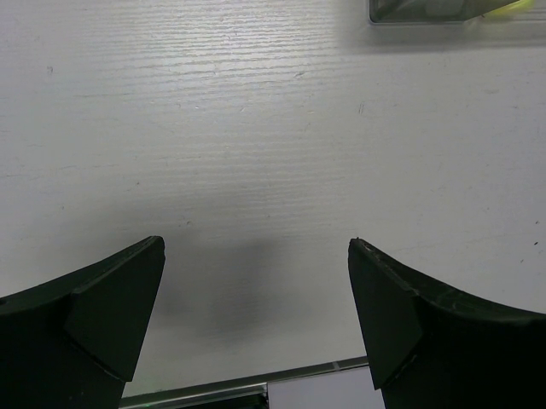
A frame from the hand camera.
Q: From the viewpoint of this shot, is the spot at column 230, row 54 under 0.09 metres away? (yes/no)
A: no
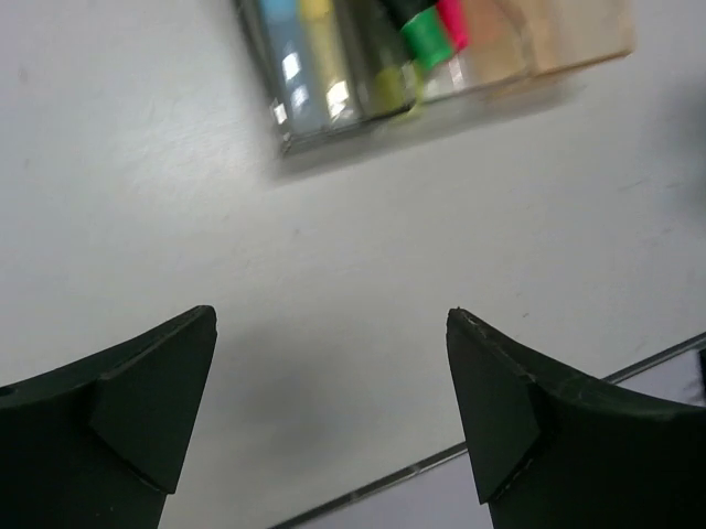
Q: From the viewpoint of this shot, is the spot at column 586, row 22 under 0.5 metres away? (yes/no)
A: yes
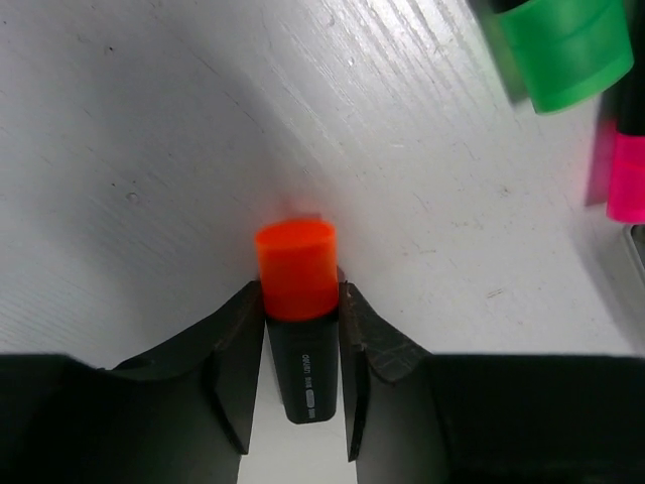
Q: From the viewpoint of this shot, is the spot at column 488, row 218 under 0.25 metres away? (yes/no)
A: yes
